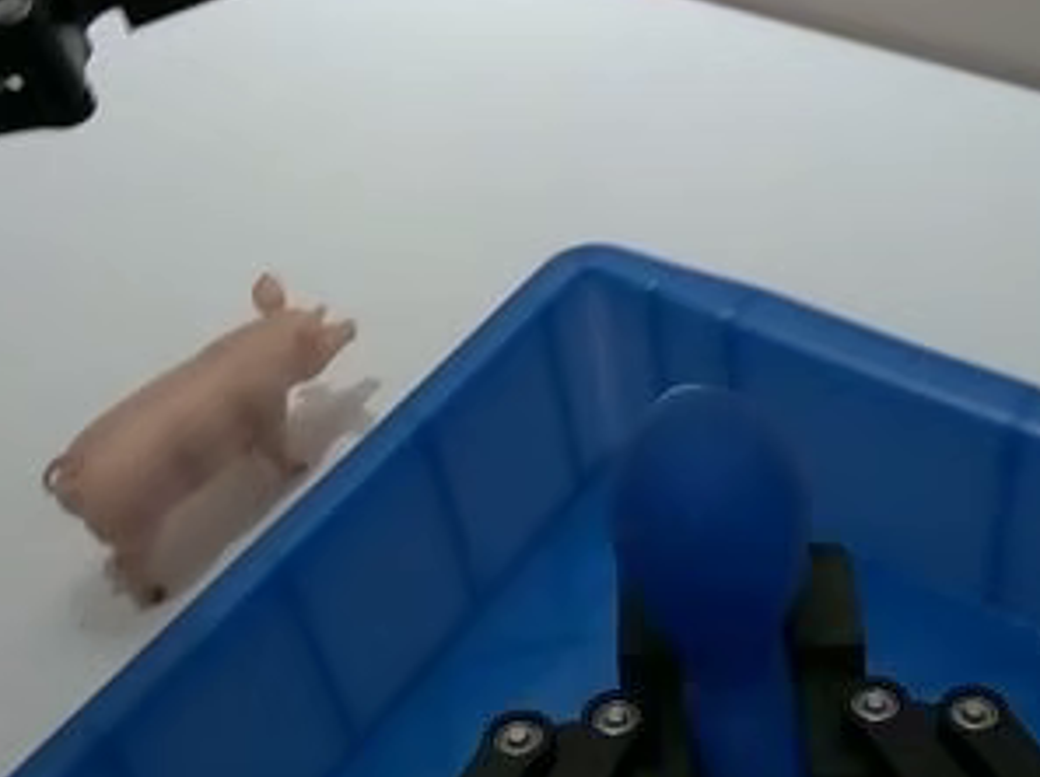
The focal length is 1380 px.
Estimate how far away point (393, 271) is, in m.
0.478
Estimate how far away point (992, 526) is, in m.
0.327
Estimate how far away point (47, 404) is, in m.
0.439
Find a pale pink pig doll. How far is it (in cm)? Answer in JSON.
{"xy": [204, 411], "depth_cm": 36.7}
